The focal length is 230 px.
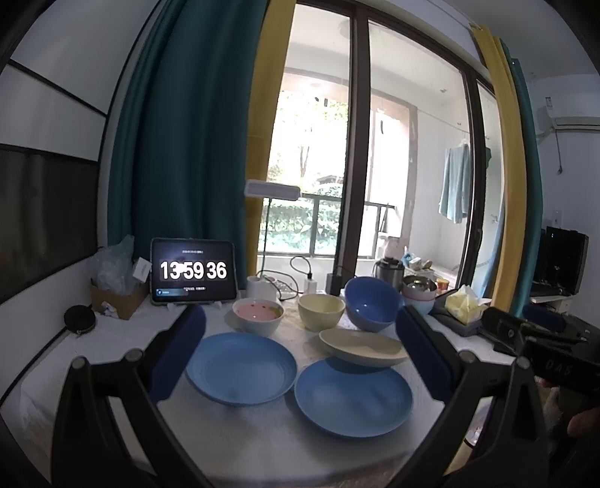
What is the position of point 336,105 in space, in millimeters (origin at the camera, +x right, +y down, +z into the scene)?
(387, -1384, 2026)

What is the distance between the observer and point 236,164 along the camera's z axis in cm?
57.7

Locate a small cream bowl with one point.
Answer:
[321, 311]

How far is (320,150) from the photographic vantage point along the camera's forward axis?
6.996ft

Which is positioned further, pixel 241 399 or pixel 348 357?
pixel 348 357

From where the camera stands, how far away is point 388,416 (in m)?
0.255

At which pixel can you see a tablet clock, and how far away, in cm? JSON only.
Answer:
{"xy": [193, 271], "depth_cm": 57.7}

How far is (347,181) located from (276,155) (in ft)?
4.746

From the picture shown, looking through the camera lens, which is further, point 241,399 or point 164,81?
point 164,81

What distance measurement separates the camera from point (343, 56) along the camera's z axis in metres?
1.801

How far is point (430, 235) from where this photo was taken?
2471mm

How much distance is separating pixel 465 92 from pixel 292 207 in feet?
6.111

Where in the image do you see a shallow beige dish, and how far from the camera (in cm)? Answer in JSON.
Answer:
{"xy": [362, 347], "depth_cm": 46.0}

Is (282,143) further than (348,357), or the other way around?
(282,143)

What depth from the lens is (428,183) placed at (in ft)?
7.653

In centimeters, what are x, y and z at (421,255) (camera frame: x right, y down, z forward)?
(149.4, 15.8, 250.8)

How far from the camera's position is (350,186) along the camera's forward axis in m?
0.813

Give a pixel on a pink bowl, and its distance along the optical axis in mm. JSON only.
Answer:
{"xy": [258, 315], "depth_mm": 531}

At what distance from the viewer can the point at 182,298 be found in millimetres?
538

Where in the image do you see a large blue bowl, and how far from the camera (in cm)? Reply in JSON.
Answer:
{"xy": [371, 308], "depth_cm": 58.5}

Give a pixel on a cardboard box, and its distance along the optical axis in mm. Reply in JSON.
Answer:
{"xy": [116, 297], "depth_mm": 386}

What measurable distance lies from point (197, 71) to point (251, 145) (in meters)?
0.306

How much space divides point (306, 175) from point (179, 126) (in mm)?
1742
